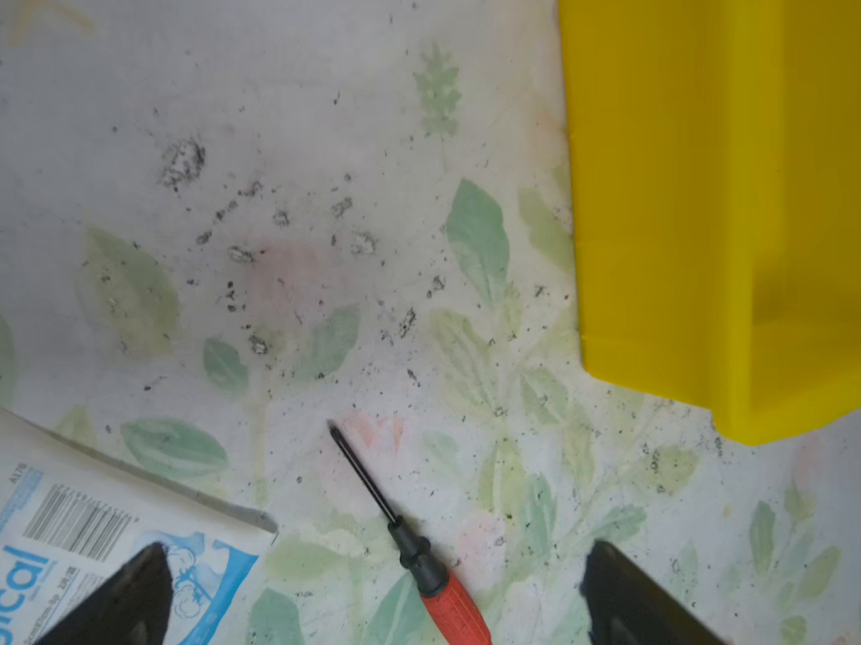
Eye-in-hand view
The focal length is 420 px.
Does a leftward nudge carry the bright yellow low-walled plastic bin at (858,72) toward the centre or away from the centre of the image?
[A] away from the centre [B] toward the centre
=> [B]
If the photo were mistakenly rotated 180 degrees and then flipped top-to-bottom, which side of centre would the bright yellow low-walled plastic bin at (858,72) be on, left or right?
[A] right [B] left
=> [B]
